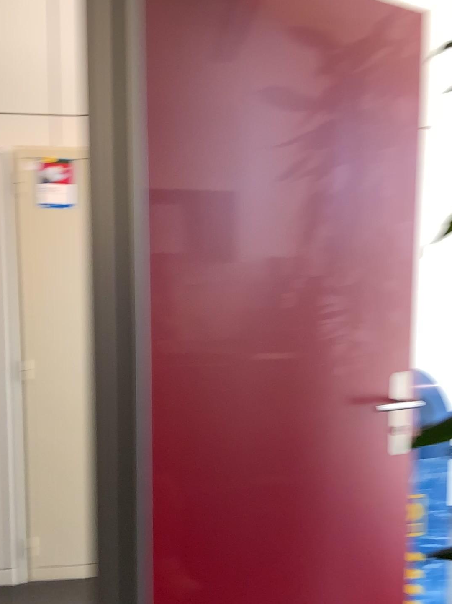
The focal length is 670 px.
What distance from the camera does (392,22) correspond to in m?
1.75

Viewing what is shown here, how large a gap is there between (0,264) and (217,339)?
1636mm

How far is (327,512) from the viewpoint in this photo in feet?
5.67

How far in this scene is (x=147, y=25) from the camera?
4.57ft

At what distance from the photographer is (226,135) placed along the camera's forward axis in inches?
59.9

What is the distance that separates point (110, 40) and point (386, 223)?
88 cm

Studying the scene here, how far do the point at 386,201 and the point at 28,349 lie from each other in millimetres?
1764

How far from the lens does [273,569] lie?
1652 millimetres

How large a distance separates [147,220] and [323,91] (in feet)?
1.88

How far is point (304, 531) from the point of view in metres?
1.70

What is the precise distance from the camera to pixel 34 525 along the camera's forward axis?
295 cm

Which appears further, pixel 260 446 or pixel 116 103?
pixel 260 446

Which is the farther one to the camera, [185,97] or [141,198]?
[185,97]

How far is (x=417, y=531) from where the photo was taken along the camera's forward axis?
1.93 metres

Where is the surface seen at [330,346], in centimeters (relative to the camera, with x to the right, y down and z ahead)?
(27, 11, 171)

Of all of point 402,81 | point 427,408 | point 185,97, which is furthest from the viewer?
point 427,408

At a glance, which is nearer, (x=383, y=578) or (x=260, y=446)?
(x=260, y=446)

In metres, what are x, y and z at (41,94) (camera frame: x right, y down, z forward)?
(-0.90, -1.01, 3.31)

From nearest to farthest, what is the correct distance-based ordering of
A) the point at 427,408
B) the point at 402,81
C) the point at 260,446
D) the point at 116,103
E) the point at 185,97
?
1. the point at 116,103
2. the point at 185,97
3. the point at 260,446
4. the point at 402,81
5. the point at 427,408

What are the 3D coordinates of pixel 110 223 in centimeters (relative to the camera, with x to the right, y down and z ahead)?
(-21, -14, 125)

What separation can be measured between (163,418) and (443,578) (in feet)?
3.73

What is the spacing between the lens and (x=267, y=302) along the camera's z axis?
160cm

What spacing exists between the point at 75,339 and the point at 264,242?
1.59 meters
